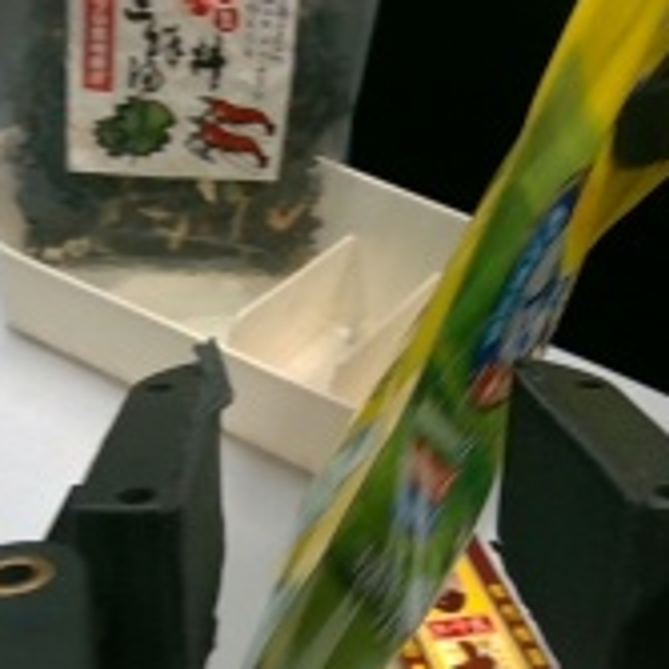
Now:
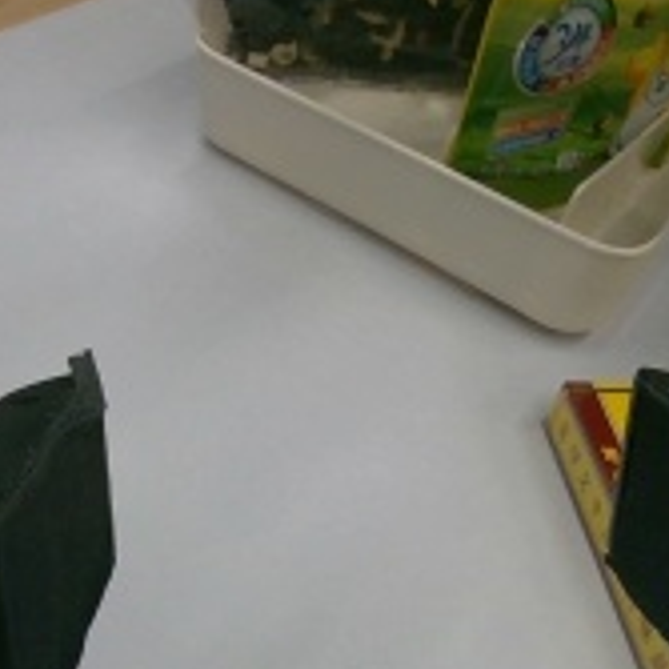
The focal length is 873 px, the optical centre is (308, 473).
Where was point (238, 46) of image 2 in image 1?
[34, 241]
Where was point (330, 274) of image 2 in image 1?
hidden
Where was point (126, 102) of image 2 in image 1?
out of view
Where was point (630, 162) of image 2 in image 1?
[399, 330]
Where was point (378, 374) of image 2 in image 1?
hidden
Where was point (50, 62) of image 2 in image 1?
out of view
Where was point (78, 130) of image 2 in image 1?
out of view
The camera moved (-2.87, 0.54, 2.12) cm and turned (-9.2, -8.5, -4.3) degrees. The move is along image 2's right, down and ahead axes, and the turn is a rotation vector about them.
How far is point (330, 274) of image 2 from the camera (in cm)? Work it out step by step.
Match in image 1: hidden, so can't triangulate
Depth ≈ 37.2 cm
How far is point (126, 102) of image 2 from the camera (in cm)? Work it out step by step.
Match in image 1: out of view, so can't triangulate
Depth ≈ 43.2 cm
